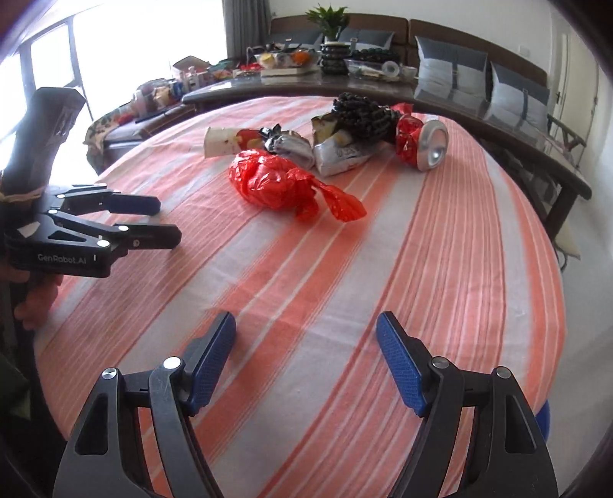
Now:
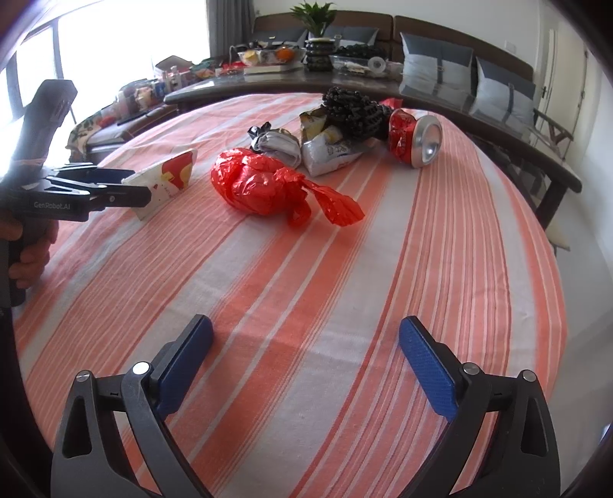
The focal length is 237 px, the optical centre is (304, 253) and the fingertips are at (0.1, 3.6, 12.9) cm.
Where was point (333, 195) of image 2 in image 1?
[338, 193]
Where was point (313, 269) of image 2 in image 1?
[318, 260]
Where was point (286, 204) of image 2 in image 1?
[295, 200]
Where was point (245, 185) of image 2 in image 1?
[260, 182]
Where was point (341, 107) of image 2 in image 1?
[350, 111]
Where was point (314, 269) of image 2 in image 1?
[318, 260]
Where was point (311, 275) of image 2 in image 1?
[315, 265]
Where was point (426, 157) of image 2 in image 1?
[432, 160]
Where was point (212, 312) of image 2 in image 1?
[223, 293]
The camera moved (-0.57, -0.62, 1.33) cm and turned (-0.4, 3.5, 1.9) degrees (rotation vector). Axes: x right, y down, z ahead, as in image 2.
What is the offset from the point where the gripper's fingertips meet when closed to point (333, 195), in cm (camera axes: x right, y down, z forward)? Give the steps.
Match in image 1: (338, 193)
Lens distortion: small
Corrected for the turn = (338, 193) rotated by (0.4, -3.5, -1.9) degrees = (321, 191)
Disparity in x = 321 - 333 = -12 px
Pixels from centre = 321 - 304 = 17 px
Depth = (focal length * move right - pixels from centre * move ahead) / disparity = (237 * (-0.57) - 17 * 1.33) / (-12) = (-135.09 - 22.61) / (-12) = -157.7 / (-12) = 13.1 cm
Right of the camera = (x - centre x) * depth / focal length = (333 - 304) * 13.1 / 237 = 1.6 cm
Down from the camera = (y - centre y) * depth / focal length = (195 - 253) * 13.1 / 237 = -3.2 cm
Offset = (right, down, depth) - fingertips = (1.6, -3.2, 13.1) - (0.1, 3.6, 12.9) = (1.5, -6.8, 0.2) cm
Is that point where the fingertips would close? no
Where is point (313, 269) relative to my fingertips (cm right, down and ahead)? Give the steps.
Match in image 1: (318, 260)
Lens distortion: small
Corrected for the turn = (318, 260) rotated by (0.4, -3.5, -1.9) degrees = (304, 258)
Disparity in y = 258 - 269 = -11 px
Pixels from centre = 258 - 253 = 5 px
Depth = (focal length * move down - pixels from centre * move ahead) / disparity = (237 * (-0.62) - 5 * 1.33) / (-11) = (-146.94 - 6.65) / (-11) = -153.59 / (-11) = 14.0 cm
Right of the camera = (x - centre x) * depth / focal length = (313 - 304) * 14.0 / 237 = 0.5 cm
Down from the camera = (y - centre y) * depth / focal length = (269 - 253) * 14.0 / 237 = 0.9 cm
Offset = (right, down, depth) - fingertips = (0.5, 0.9, 14.0) - (0.1, 3.6, 12.9) = (0.4, -2.7, 1.1) cm
Is that point where the fingertips would close? no
